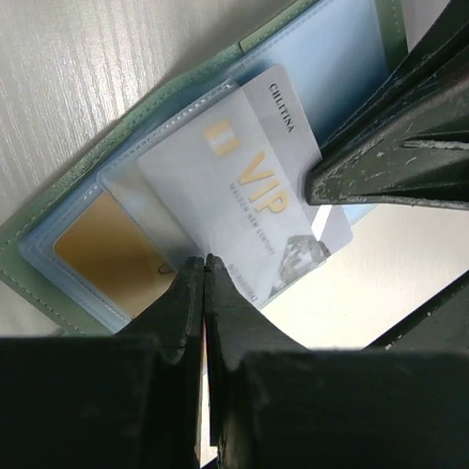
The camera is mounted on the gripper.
lateral move to align with the card holder at pixel x=0, y=255 (inches; use signs: + is right) = -2.3
the silvery VIP card at pixel x=216, y=172 forward offset from the jaw tips along the tool axis (inches) = 0.8
